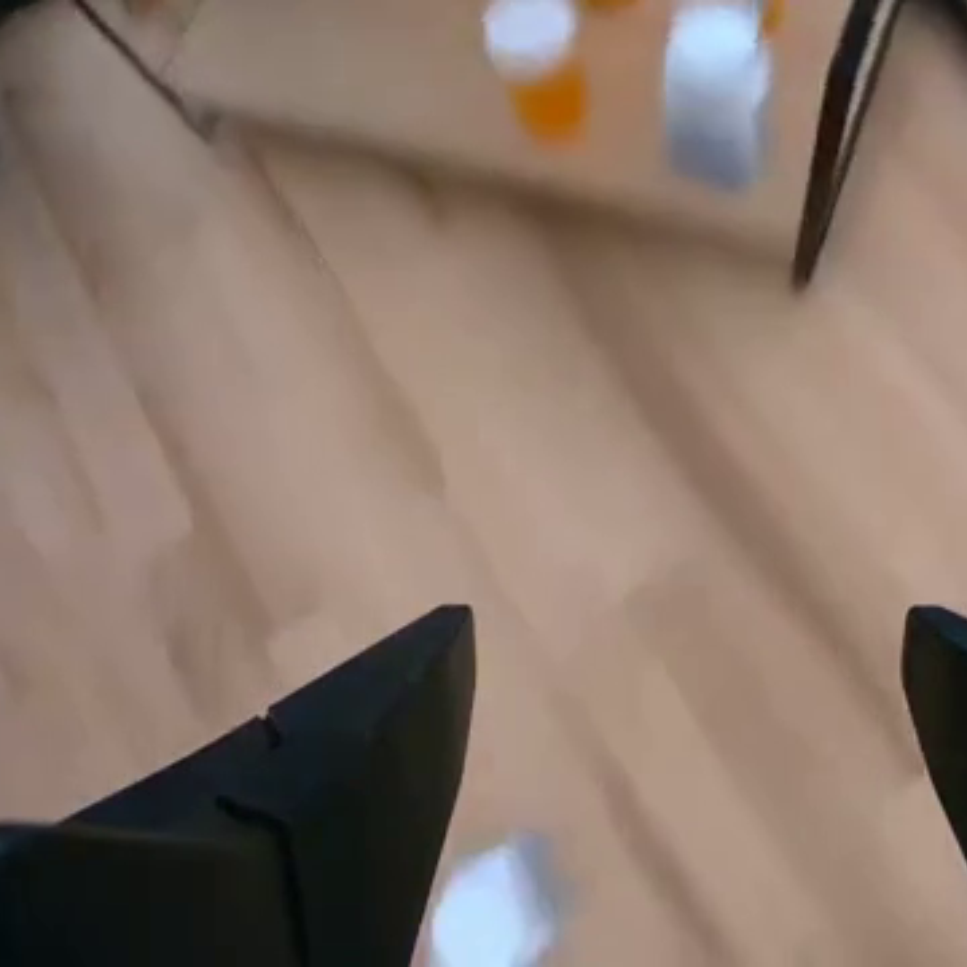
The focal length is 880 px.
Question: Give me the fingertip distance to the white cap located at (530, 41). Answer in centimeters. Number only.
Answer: 38.8

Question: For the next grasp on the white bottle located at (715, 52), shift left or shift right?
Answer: right

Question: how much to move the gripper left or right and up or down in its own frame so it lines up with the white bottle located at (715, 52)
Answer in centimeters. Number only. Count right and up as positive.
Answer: 3.3, 10.0

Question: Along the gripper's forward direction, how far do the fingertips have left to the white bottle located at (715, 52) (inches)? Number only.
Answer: 13.0

